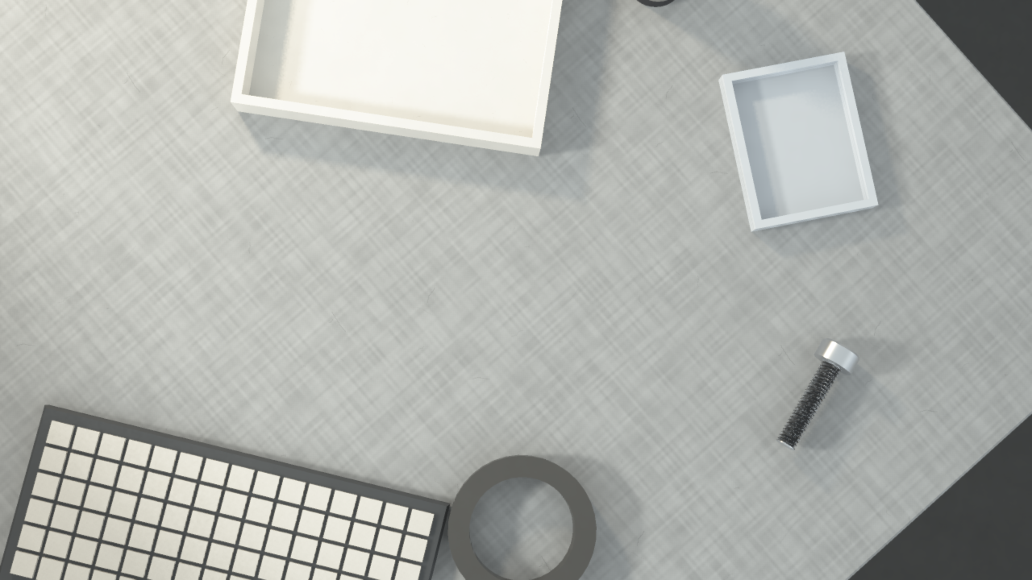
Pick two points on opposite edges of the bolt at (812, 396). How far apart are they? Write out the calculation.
True size ~ 8.5 cm
Endpoints: (784, 445), (843, 344)
Size in the image = sqrt((843 - 784)**2 + (445 - 344)**2) = 117 px
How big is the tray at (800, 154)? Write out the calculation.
True size ~ 11.9 cm
Endpoints: (781, 63), (814, 219)
Size in the image = sqrt((814 - 781)**2 + (219 - 63)**2) = 159 px
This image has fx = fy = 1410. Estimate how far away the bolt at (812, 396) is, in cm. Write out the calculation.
Distance = focal length * true size / size in the image = 1410 * 8.5 / 117 = 102.4 cm
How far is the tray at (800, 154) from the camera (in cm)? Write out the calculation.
Distance = focal length * true size / size in the image = 1410 * 11.9 / 159 = 105.5 cm
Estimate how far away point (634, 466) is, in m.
1.040
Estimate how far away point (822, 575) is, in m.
1.037
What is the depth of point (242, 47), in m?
1.026
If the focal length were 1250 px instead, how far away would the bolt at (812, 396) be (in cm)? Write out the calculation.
Distance = focal length * true size / size in the image = 1250 * 8.5 / 117 = 90.8 cm
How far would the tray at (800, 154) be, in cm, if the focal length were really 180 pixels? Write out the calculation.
Distance = focal length * true size / size in the image = 180 * 11.9 / 159 = 13.5 cm
